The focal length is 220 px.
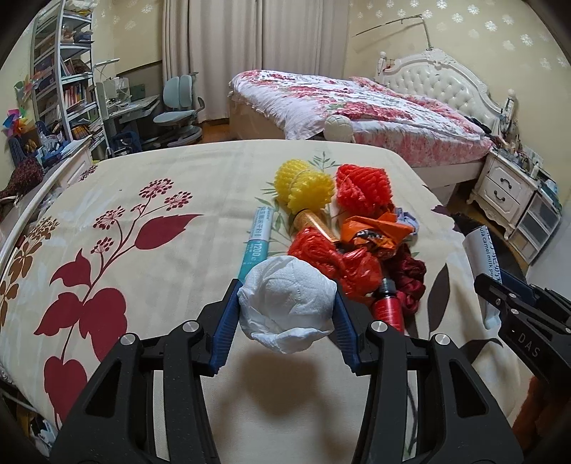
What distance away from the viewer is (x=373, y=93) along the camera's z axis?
4.067 ft

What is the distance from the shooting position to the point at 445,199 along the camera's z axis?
132.7cm

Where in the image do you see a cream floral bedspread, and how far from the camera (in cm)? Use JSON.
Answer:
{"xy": [150, 200], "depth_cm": 26.5}

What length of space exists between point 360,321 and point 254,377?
9.2 cm

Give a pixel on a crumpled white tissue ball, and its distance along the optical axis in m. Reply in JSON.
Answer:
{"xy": [287, 305], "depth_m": 0.094}

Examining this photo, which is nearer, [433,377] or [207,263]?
[433,377]

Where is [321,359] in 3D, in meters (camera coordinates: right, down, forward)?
(0.025, 0.090, 0.134)

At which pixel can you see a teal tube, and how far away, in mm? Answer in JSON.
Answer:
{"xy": [258, 243], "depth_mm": 200}

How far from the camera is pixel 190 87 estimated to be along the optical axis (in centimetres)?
181.9

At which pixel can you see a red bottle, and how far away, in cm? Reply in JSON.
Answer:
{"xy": [389, 307], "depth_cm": 14.2}

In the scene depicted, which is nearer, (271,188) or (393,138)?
(271,188)

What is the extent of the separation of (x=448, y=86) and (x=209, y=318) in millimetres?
2696

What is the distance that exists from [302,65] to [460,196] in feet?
8.299

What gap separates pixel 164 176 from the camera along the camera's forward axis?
31.6 cm

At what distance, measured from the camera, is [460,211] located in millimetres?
1363

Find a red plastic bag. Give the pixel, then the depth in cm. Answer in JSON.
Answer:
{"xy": [335, 261], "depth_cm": 15.0}

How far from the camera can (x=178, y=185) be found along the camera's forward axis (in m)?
0.293

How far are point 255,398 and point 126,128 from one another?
2613 millimetres

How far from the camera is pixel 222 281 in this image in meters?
0.179

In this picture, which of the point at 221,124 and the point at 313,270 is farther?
the point at 221,124

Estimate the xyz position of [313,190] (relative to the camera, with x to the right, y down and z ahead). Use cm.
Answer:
(2.7, -4.0, 21.8)

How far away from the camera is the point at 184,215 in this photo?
241 millimetres
